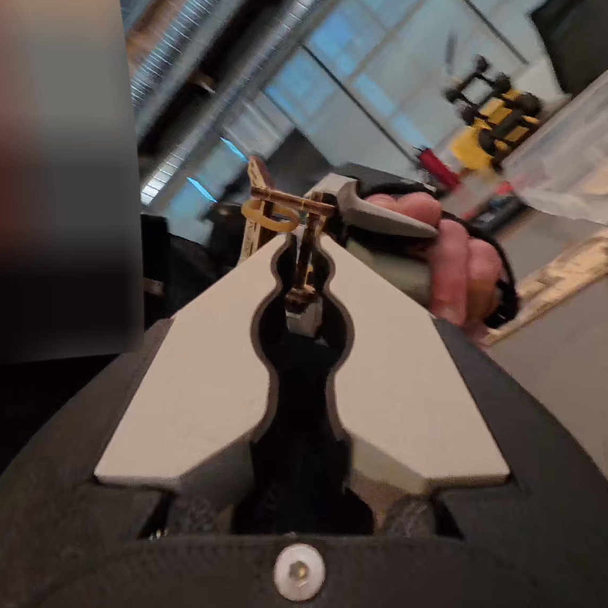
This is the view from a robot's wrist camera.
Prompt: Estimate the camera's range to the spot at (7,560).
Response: 5.6 centimeters

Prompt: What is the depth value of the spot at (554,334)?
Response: 38.6 centimeters

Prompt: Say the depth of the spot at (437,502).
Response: 6.3 centimeters

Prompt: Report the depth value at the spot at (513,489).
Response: 6.4 centimeters

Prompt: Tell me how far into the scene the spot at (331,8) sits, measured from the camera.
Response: 474.7 centimeters

